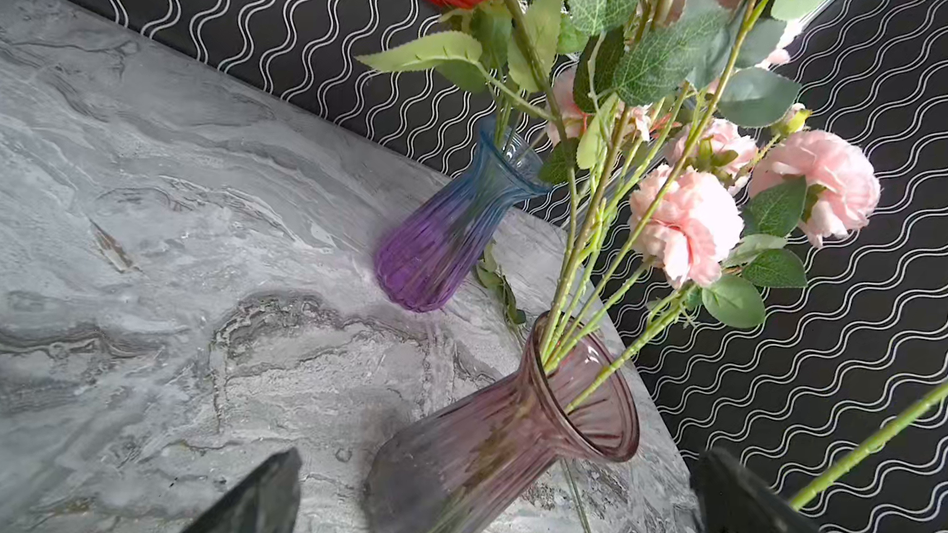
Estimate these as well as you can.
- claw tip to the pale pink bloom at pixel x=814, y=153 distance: 29.1cm
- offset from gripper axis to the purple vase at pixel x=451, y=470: Left by 3.6cm, then down by 17.5cm
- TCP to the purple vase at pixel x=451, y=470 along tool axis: 12.9cm
